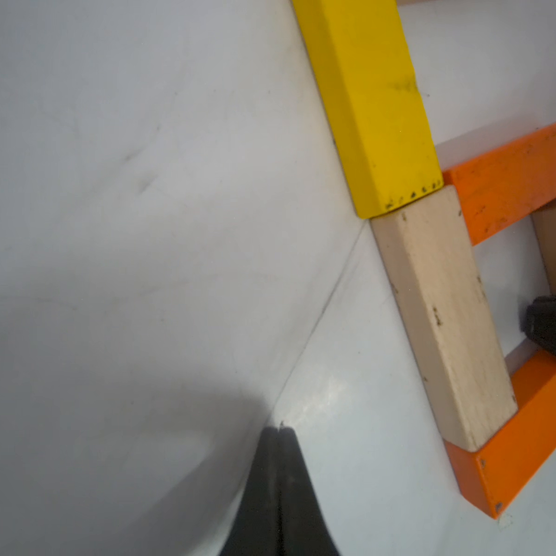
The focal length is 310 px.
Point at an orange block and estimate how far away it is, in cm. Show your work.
Position in the image: (515, 178)
Edges: (509, 143), (538, 208)
Size in the image = √((538 - 509)² + (208 - 143)²) = 71 px
Physical size ≈ 2.9 cm
Distance = focal length × physical size / size in the image = 310 × 2.9 / 71 = 12.7 cm
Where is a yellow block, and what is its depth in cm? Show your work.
Position in the image: (351, 31)
Edges: (325, 110), (416, 83)
Size in the image = √((416 - 325)² + (110 - 83)²) = 95 px
Physical size ≈ 3.1 cm
Distance = focal length × physical size / size in the image = 310 × 3.1 / 95 = 10.1 cm
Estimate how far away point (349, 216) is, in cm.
10.9
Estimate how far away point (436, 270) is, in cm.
10.6
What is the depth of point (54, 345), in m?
0.08
